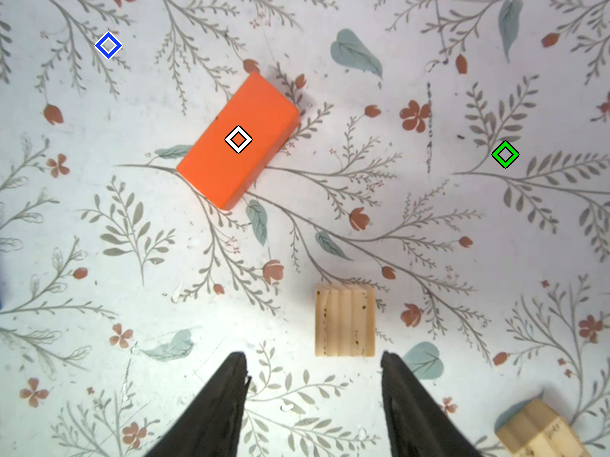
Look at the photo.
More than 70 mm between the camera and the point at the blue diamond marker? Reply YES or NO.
YES

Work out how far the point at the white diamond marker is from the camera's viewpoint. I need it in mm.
Its depth is about 126 mm.

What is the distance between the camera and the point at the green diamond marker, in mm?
About 134 mm from the camera.

